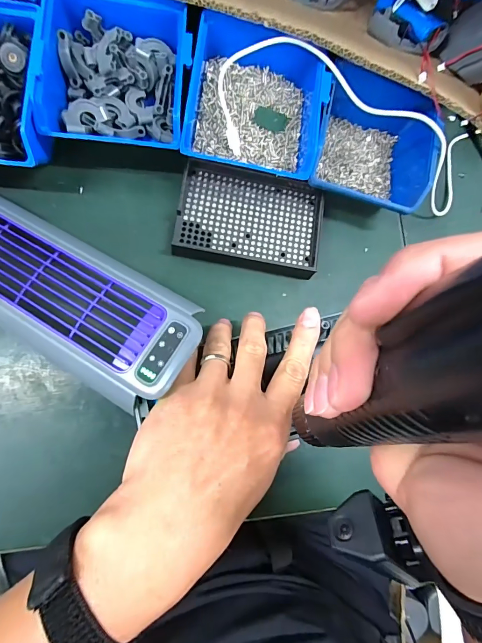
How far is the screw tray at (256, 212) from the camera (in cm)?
33.5
